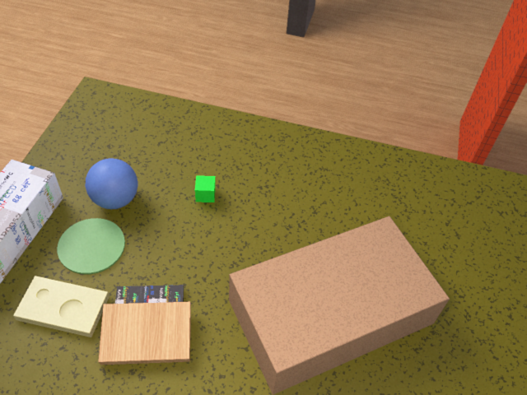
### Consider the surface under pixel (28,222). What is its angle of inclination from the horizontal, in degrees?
about 90 degrees

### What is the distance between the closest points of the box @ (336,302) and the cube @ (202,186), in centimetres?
about 16.4 cm

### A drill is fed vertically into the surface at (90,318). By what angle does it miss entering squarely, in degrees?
about 1 degree

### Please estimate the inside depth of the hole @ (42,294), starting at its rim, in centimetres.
about 0.4 cm

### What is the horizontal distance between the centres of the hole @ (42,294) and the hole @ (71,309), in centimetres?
about 4.7 cm

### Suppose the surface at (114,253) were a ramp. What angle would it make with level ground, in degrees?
about 1 degree

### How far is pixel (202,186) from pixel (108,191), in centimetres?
about 13.8 cm

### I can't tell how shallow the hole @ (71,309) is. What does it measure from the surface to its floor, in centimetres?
about 0.4 cm

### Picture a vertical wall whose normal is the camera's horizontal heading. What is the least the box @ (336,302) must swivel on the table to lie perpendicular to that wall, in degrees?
about 62 degrees

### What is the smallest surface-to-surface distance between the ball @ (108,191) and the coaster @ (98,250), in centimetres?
about 1.6 cm

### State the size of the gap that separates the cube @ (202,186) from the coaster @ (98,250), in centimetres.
about 11.8 cm

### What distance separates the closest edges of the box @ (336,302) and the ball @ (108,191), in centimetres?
about 20.7 cm

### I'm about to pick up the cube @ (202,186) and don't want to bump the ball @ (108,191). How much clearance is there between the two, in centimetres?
about 8.4 cm

